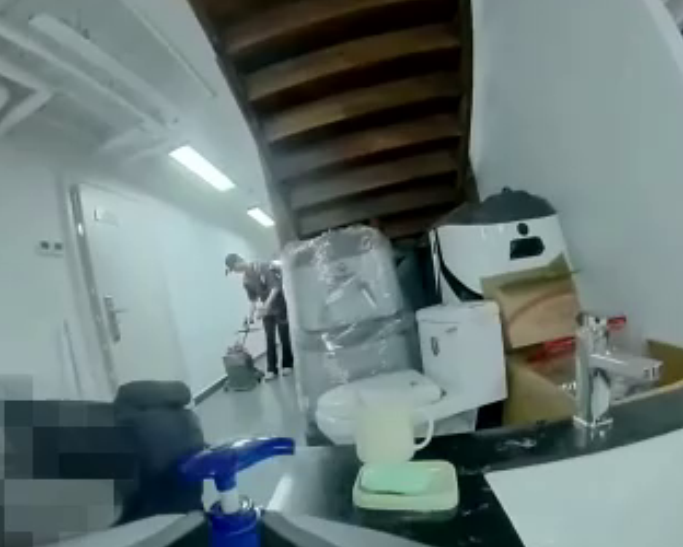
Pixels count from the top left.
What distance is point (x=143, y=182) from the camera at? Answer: 278 centimetres.
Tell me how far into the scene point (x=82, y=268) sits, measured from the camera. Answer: 176 centimetres.
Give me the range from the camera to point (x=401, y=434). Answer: 44 centimetres.
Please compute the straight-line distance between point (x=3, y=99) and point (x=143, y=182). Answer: 168 centimetres.
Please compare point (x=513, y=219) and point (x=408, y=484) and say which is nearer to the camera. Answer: Point (x=408, y=484).
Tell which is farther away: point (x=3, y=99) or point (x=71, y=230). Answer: Point (x=71, y=230).
